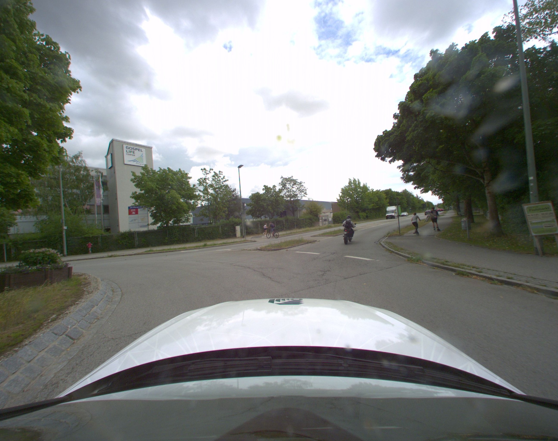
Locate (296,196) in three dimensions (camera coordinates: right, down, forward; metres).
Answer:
(2.36, -3.91, 36.37)

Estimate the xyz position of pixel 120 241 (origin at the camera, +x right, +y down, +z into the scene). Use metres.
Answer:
(-16.44, 2.26, 21.07)

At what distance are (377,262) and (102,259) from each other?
61.7 feet

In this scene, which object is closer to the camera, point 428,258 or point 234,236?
point 428,258

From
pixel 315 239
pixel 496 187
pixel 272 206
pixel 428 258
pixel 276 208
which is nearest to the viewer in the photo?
pixel 428 258

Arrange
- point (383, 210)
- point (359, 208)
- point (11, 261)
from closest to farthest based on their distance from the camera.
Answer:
point (11, 261) → point (359, 208) → point (383, 210)

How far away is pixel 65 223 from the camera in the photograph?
19.2 meters

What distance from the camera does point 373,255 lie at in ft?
28.2

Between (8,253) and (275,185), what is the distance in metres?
28.6

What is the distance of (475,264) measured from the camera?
5.63m

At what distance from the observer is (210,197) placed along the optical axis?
26.5 m

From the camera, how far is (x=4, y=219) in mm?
17172

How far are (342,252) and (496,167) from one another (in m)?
10.9

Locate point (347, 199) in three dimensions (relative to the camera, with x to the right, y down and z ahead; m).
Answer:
(17.86, -5.35, 57.21)

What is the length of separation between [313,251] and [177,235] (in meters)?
18.4

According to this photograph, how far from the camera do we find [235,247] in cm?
1566

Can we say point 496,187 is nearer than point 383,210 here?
Yes

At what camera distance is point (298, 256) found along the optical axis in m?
9.19

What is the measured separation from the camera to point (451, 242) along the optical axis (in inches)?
382

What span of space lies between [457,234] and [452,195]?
734 centimetres

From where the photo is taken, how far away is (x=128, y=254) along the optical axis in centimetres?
1681

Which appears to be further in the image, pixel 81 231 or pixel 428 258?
pixel 81 231

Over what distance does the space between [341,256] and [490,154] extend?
35.3 feet
